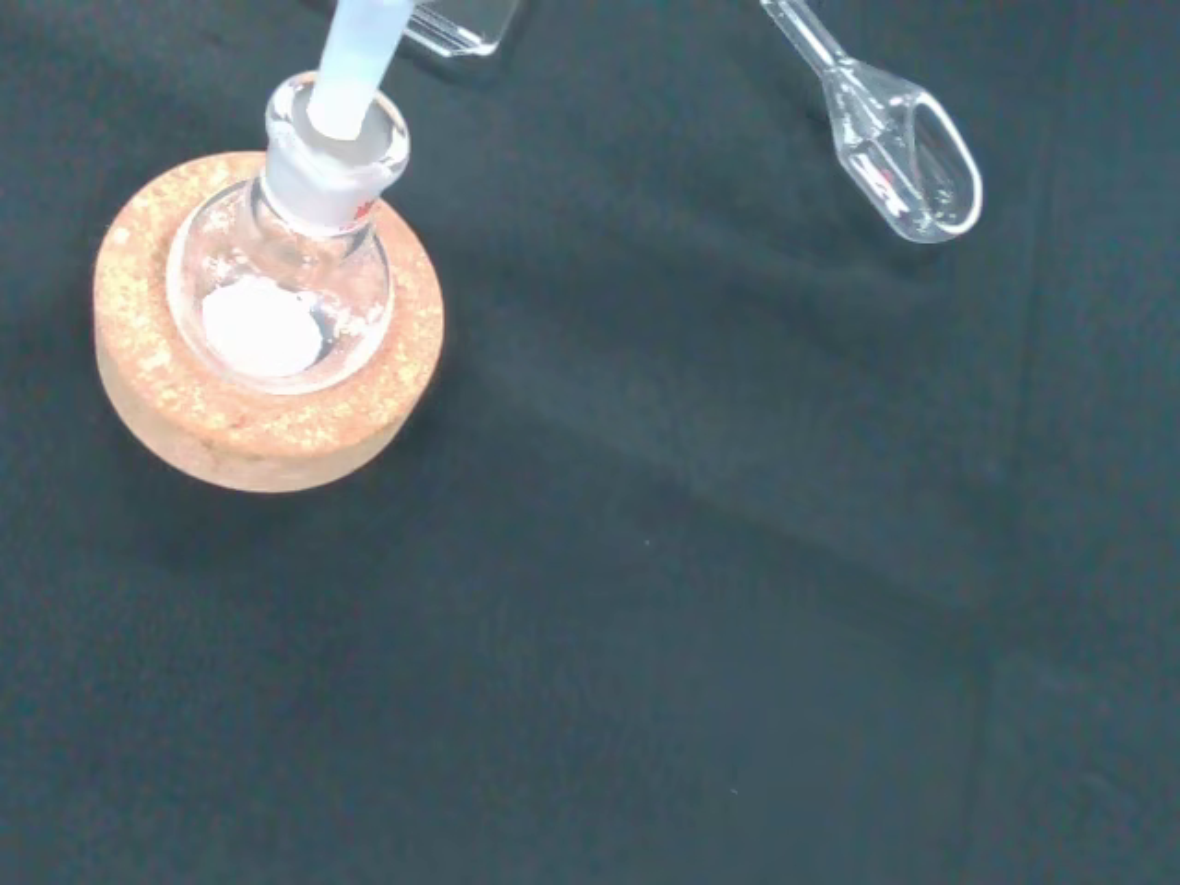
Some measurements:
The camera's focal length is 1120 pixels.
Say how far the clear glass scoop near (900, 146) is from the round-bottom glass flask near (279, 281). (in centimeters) 23.4
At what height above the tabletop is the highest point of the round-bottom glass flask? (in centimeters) 9.4
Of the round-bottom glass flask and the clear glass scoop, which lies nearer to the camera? round-bottom glass flask
